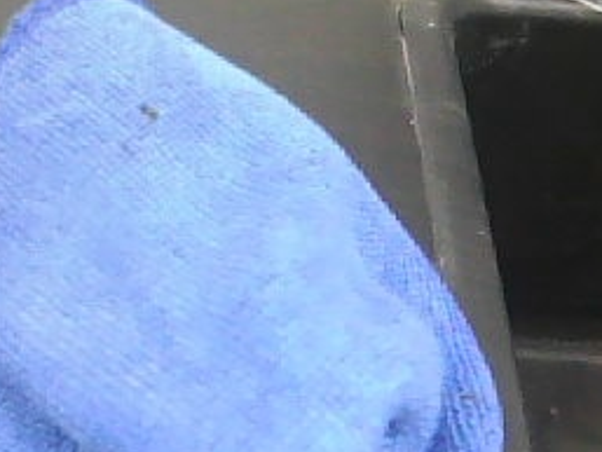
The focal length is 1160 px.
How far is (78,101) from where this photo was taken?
0.146 meters

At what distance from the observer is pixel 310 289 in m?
0.123

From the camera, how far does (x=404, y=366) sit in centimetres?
11.8

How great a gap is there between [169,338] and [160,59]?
0.151 ft

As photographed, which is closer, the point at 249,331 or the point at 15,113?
the point at 249,331

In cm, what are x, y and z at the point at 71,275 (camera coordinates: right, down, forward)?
(-2.5, 0.6, 12.9)

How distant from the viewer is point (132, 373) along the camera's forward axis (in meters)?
0.118

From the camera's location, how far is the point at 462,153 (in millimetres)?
531

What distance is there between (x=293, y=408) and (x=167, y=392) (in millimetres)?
13

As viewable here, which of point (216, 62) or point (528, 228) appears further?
point (528, 228)

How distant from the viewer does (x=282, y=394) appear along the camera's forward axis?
11.3 centimetres

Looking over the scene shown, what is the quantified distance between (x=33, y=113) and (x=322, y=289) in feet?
0.156

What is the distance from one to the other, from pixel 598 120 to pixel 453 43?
12.5 centimetres

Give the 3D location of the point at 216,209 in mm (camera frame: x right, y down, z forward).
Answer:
(-10, -2, 132)

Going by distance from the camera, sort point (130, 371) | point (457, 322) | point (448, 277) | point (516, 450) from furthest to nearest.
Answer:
point (448, 277) → point (516, 450) → point (457, 322) → point (130, 371)

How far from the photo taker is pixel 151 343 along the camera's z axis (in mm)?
119

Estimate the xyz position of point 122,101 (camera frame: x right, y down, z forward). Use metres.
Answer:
(-0.022, -0.015, 0.144)

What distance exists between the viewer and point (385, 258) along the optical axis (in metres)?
0.140

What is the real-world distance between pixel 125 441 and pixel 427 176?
0.413 metres

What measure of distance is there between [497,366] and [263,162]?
1.062 ft

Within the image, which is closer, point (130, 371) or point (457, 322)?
point (130, 371)

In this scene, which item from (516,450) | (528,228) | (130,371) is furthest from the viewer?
(528,228)

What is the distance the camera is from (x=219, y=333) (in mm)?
118
